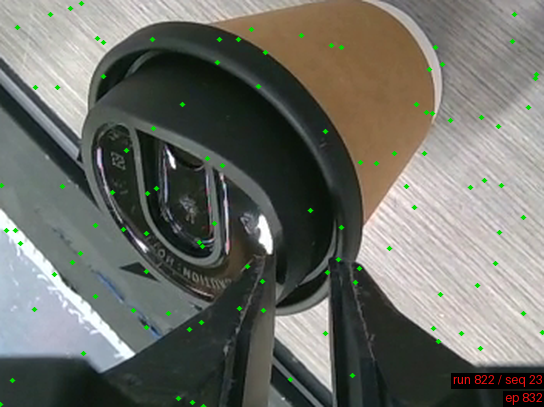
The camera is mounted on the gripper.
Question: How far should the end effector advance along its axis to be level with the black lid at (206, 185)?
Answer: About 0.019 metres.

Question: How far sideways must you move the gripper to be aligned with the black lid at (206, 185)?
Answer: 0.025 metres to the left or so.

